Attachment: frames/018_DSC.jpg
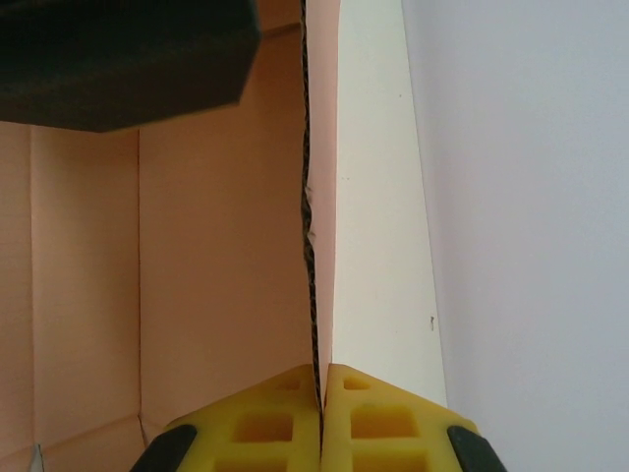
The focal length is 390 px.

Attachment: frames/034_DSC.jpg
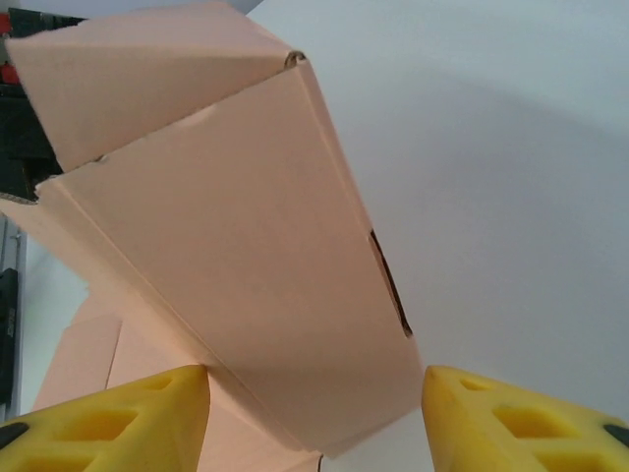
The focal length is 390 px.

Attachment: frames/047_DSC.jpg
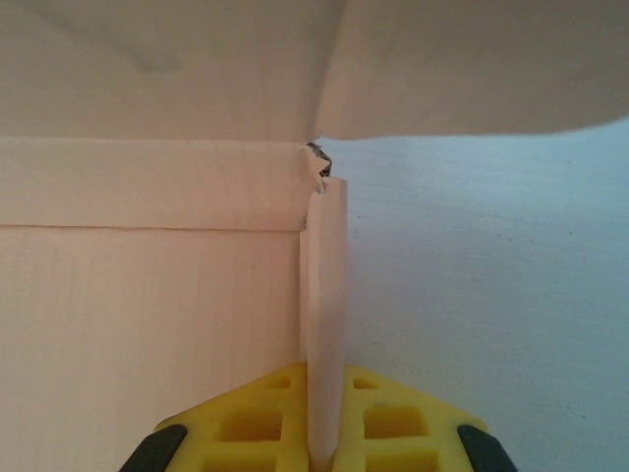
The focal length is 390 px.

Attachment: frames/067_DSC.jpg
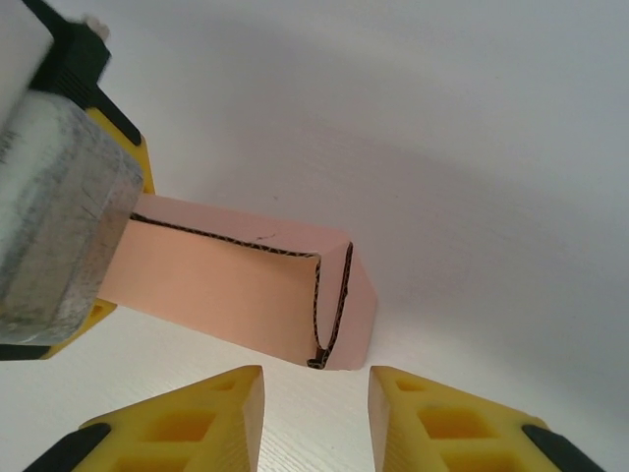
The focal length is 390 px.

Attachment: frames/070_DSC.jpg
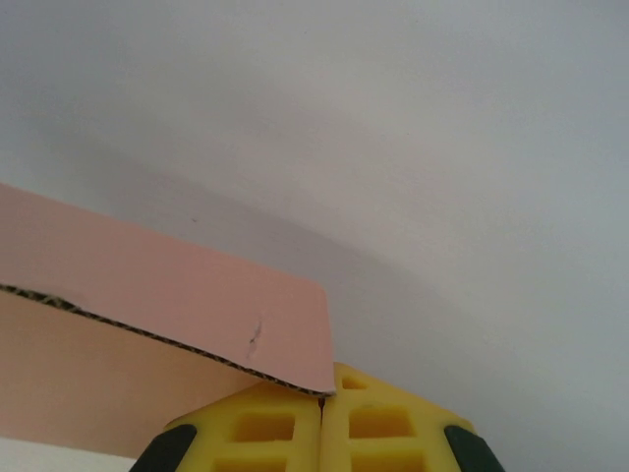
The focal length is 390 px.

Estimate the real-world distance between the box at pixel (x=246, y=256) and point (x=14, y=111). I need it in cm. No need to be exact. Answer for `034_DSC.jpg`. 10 centimetres
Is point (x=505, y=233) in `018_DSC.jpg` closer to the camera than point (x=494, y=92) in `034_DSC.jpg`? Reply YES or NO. NO
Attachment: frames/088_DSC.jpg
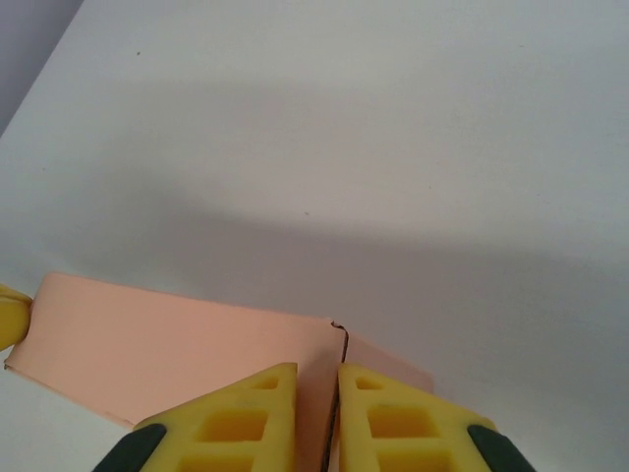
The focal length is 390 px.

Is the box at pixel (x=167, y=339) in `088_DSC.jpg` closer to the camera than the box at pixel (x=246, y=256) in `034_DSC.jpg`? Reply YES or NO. NO
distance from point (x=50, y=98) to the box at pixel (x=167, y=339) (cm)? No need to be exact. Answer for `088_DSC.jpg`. 53 centimetres
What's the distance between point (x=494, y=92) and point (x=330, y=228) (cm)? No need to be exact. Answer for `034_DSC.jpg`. 27 centimetres
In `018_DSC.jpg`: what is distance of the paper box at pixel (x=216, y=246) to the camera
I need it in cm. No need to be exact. 15 centimetres
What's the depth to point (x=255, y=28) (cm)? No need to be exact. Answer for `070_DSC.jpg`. 28 centimetres
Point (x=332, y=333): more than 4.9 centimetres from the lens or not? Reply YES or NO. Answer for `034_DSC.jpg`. YES
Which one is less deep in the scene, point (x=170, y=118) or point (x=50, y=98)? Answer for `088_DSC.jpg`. point (x=170, y=118)
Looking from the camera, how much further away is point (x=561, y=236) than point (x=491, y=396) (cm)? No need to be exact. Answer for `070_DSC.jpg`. 5 centimetres
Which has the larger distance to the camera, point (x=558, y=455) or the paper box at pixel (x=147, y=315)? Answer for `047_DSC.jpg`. the paper box at pixel (x=147, y=315)
